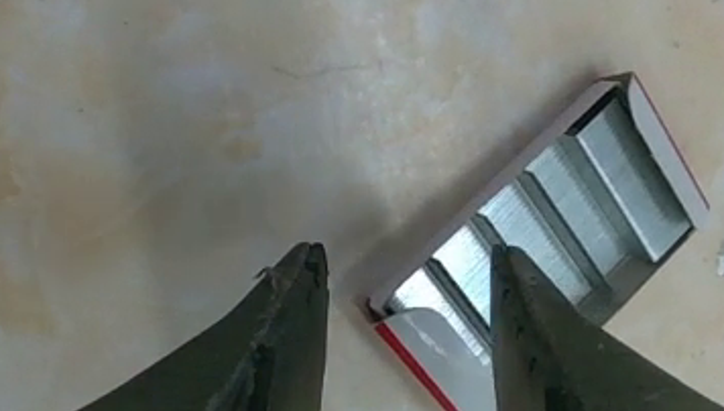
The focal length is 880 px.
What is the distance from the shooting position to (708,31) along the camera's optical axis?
18.9 centimetres

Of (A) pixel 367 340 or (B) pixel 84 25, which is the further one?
(A) pixel 367 340

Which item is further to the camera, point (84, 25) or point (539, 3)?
point (539, 3)

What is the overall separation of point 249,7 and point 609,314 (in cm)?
9.8

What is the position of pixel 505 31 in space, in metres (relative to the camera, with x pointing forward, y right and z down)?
(0.169, 0.028, -0.034)

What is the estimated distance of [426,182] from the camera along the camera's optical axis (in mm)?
170

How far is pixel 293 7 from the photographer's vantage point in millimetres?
152

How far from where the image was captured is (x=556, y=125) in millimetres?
174

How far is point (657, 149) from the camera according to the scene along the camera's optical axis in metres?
0.175

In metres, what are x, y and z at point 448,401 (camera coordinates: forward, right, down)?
(0.174, 0.017, 0.038)

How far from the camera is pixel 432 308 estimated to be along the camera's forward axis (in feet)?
0.544

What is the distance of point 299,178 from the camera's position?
6.28 inches

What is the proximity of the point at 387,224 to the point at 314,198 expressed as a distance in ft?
0.052

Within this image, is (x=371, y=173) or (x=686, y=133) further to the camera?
(x=686, y=133)

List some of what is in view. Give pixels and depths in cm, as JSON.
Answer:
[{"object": "little red-edged card tray", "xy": [436, 379], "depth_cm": 17.1}]

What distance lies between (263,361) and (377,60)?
7.9 centimetres

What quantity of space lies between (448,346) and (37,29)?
92 mm

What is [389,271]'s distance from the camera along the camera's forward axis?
170 millimetres
